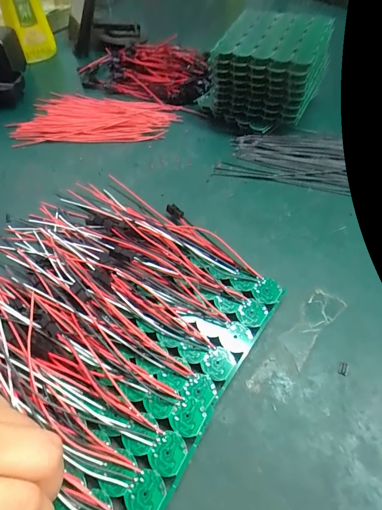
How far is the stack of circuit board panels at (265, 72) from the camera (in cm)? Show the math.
Opposite edges: (208, 61), (328, 61)
Physical span ≈ 12.5 cm
Span in pixels = 328 - 208 = 120 px
Focal length ≈ 330 px
Depth = focal length × physical span / span in pixels = 330 × 12.5 / 120 = 34.4 cm
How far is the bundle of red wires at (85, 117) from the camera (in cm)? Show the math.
Opposite edges: (10, 124), (181, 119)
Physical span ≈ 20.5 cm
Span in pixels = √((181 - 10)² + (124 - 119)²) = 171 px
Depth = focal length × physical span / span in pixels = 330 × 20.5 / 171 = 39.6 cm
